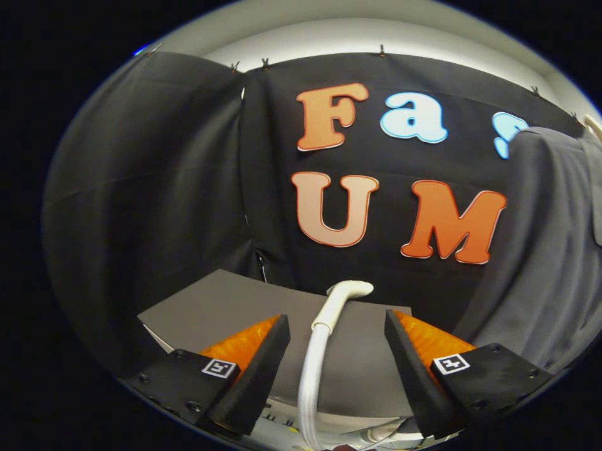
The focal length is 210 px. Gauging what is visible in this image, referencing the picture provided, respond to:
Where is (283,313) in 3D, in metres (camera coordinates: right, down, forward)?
(-0.043, 0.205, 0.385)

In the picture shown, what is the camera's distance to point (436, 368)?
2.00 inches

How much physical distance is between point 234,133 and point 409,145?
28.82 inches

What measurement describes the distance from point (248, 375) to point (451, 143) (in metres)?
0.792

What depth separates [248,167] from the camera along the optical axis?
2.844ft

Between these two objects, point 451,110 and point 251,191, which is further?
point 251,191

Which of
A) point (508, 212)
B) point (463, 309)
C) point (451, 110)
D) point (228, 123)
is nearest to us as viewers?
point (508, 212)

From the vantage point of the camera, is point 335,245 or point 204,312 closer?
point 204,312

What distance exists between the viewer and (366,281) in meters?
0.781

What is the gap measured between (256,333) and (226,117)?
0.956 meters

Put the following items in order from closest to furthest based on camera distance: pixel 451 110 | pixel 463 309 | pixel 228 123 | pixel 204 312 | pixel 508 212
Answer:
pixel 204 312 < pixel 508 212 < pixel 451 110 < pixel 463 309 < pixel 228 123

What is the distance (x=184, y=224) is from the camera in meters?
0.654

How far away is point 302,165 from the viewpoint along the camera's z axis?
31.03 inches

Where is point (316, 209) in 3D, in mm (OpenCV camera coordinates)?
(59, -72, 804)

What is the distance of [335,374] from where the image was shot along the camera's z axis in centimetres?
22.3

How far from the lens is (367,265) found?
762mm

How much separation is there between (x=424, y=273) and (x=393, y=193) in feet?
1.189

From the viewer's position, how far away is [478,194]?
483 millimetres

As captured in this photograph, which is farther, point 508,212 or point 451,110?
point 451,110

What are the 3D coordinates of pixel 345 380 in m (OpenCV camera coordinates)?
(0.050, 0.258, 0.210)

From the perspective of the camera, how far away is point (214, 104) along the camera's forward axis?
681 mm

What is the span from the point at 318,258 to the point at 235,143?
702mm

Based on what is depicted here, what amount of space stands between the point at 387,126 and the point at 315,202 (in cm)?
43.6
